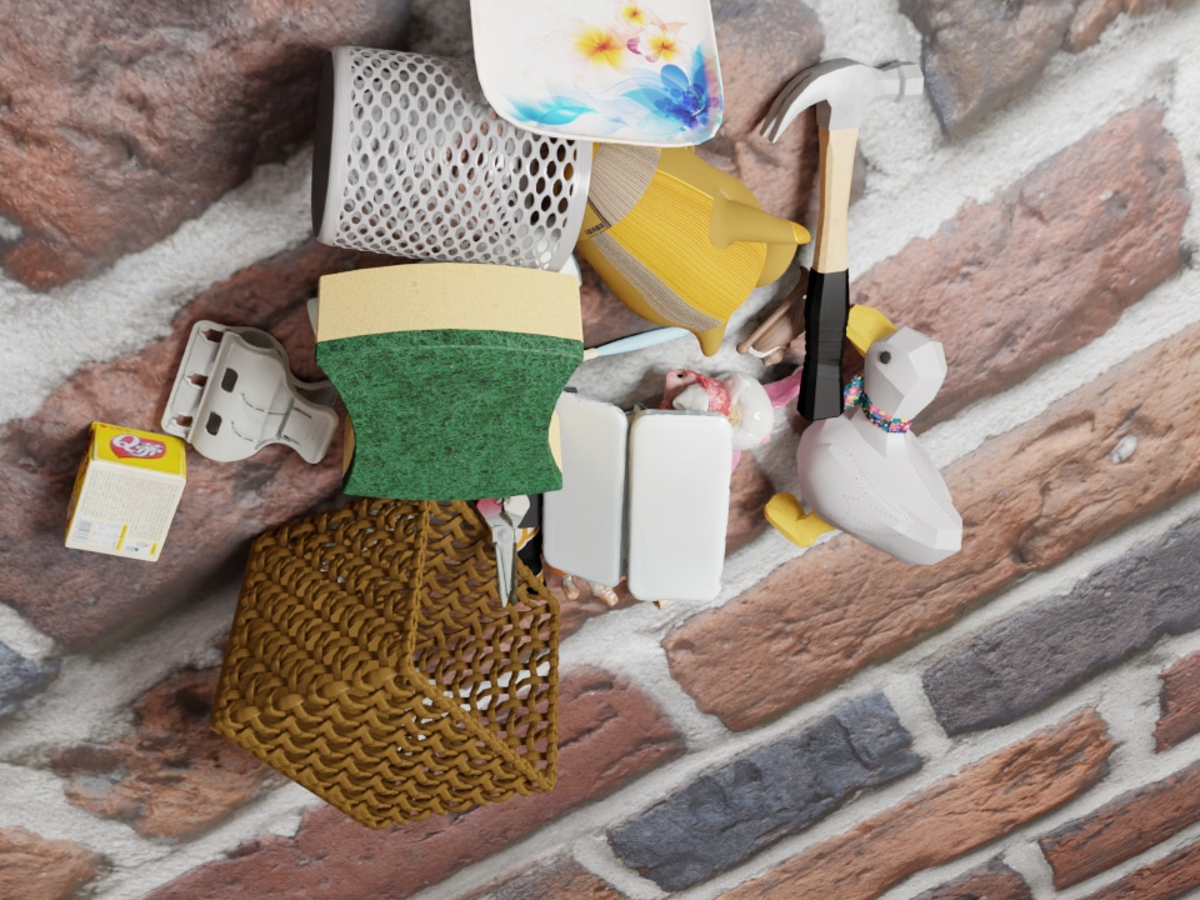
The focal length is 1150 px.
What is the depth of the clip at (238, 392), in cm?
101.5
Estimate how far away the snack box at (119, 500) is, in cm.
103.6
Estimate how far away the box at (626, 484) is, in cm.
108.2
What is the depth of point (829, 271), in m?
1.013
